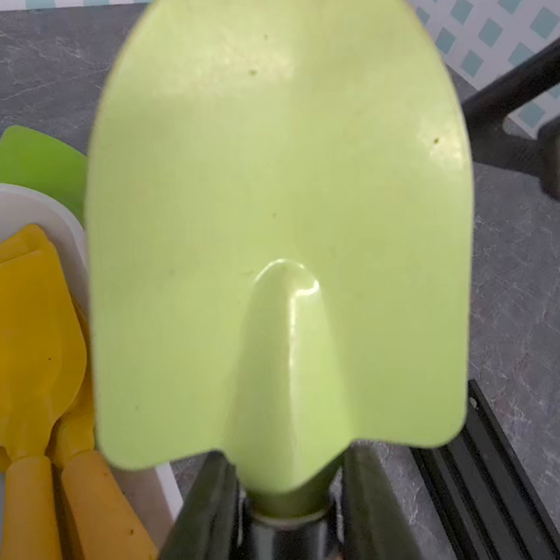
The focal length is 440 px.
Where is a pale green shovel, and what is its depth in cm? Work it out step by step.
Position in the image: (281, 180)
Edge pixels: (86, 206), (472, 222)
Apparent size = √((472 - 86)² + (222 - 206)²) = 386 px
Real size ≈ 6.8 cm
Distance = focal length × real size / apparent size = 440 × 6.8 / 386 = 7.8 cm
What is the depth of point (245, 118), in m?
0.075
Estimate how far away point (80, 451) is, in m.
0.195
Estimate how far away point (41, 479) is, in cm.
18.4
